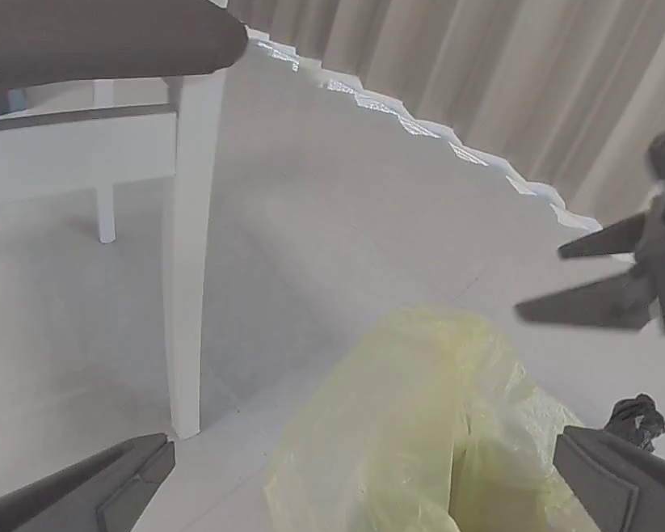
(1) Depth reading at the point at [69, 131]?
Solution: Estimated at 188 millimeters.
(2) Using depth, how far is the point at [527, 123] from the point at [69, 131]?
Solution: Roughly 1389 millimeters in a straight line.
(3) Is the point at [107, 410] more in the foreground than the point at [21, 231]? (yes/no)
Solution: Yes
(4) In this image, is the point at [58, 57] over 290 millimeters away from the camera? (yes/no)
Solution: No
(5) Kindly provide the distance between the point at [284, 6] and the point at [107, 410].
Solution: Around 1813 millimeters.
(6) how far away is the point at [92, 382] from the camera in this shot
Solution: The camera is 499 millimeters from the point at [92, 382].
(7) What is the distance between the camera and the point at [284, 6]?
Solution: About 1684 millimeters from the camera.
